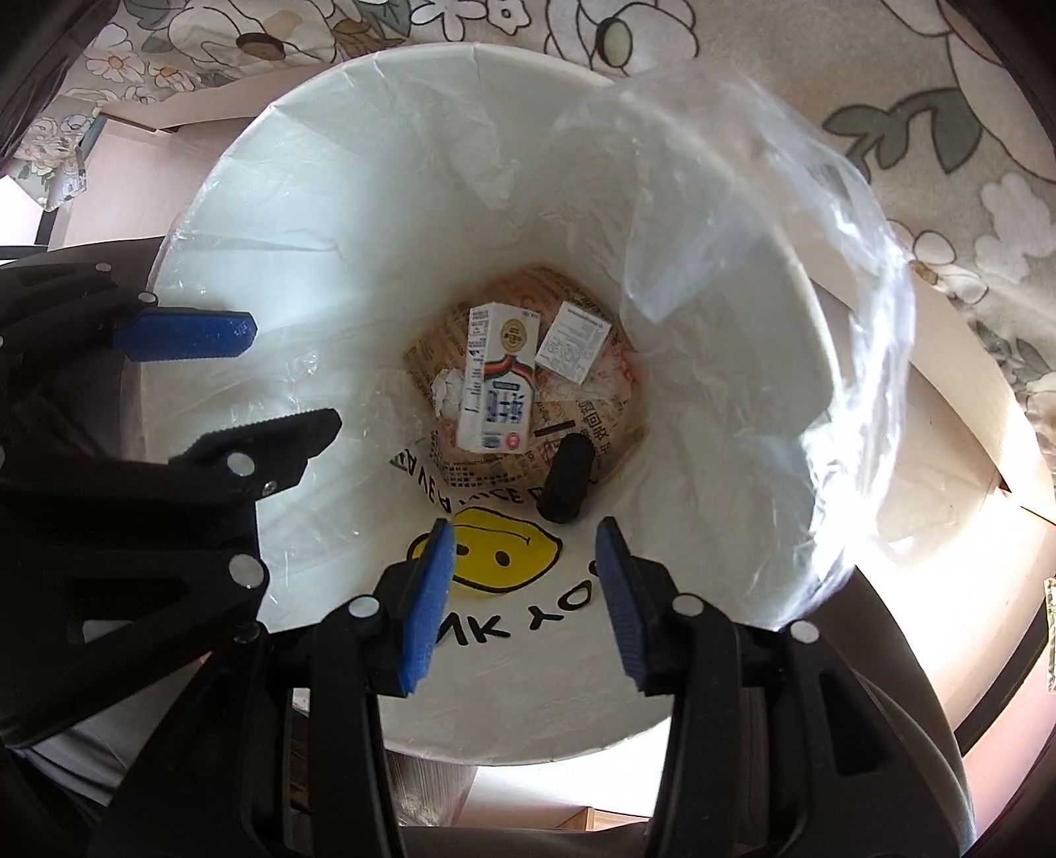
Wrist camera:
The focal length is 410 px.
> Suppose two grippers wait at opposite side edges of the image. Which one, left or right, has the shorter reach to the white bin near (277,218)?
Left
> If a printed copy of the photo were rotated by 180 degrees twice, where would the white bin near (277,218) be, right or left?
Left
